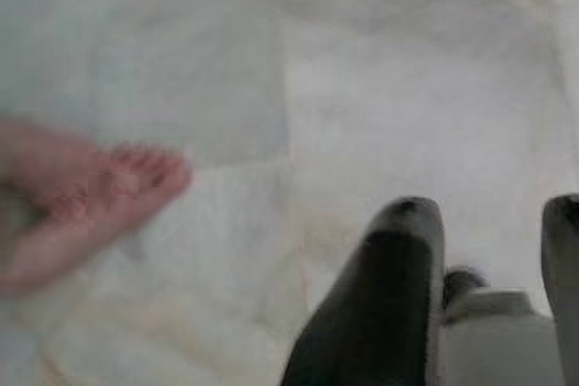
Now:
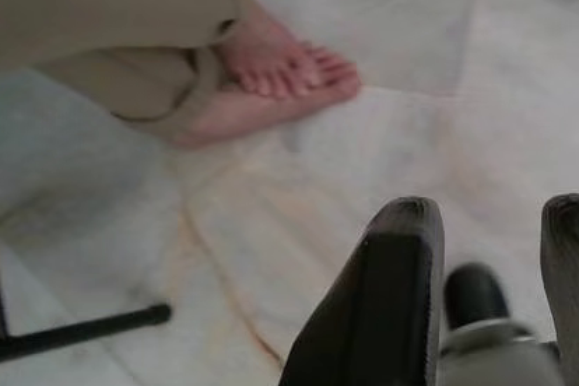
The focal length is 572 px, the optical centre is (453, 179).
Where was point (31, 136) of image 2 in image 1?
out of view
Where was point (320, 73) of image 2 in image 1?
[142, 176]
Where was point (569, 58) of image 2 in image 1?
[393, 83]
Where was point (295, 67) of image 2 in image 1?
[110, 179]
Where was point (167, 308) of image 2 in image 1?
out of view
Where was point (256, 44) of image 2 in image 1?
[55, 168]
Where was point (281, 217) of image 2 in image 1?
[148, 332]
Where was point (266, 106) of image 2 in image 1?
[89, 230]
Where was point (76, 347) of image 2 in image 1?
out of view
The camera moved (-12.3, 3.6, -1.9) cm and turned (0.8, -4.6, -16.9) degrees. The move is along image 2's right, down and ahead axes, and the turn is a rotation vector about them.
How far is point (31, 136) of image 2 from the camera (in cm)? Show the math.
Same point in image 1: out of view, so can't triangulate
Estimated depth ≈ 78.5 cm
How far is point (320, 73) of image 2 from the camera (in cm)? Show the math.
Same point in image 1: (142, 176)
Lens distortion: small
Without the rotation = (142, 176) rotated by (-0.8, 4.6, 16.9) degrees = (211, 104)
Parallax in x = 211 - 320 = -109 px
Pixels from centre = 211 - 453 = -242 px
Depth = (focal length * move right - pixels from centre * move ahead) / parallax = (572 * (-12.3) - (-242) * (-1.9)) / (-109) = (-7035.6 - 459.8) / (-109) = -7495.4 / (-109) = 68.8 cm
